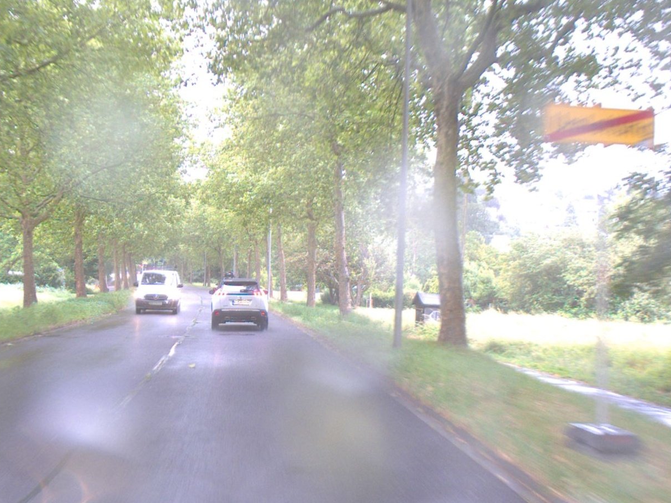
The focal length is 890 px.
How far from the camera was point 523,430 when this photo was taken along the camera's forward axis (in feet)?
28.2

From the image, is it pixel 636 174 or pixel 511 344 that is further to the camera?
pixel 511 344

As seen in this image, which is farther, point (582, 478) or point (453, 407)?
point (453, 407)

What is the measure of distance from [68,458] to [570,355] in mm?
25996

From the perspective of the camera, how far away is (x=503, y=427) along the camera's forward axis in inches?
344

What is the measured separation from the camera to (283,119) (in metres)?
37.4

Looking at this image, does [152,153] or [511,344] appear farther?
[152,153]

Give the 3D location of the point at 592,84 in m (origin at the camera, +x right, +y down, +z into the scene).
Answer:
(6.91, -4.29, 24.72)

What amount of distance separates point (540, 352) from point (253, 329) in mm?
11144

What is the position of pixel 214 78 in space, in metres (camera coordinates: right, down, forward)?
(-3.36, -4.58, 24.73)

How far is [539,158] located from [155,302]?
33075mm

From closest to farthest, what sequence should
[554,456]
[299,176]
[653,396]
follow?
[554,456]
[653,396]
[299,176]

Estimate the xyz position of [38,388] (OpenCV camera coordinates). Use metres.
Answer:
(-4.09, 1.80, 12.05)

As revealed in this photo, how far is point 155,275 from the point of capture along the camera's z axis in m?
41.6

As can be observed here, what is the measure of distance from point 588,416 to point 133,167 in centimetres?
3340

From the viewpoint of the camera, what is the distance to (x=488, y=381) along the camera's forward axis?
12.5 meters

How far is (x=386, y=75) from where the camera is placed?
2856cm

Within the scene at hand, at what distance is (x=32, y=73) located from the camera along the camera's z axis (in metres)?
26.3

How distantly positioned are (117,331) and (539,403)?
58.9 ft

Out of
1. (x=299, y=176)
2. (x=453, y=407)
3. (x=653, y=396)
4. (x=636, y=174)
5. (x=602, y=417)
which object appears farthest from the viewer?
(x=299, y=176)

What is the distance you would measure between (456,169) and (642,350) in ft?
34.7

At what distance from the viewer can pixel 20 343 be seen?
2063 cm

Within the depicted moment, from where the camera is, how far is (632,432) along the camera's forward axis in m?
8.89
